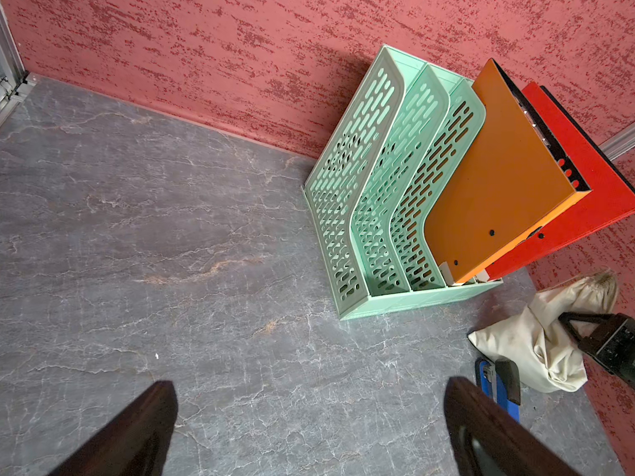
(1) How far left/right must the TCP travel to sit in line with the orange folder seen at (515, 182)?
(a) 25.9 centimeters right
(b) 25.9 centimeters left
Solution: (a)
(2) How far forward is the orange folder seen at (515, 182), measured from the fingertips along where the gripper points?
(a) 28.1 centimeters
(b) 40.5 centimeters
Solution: (a)
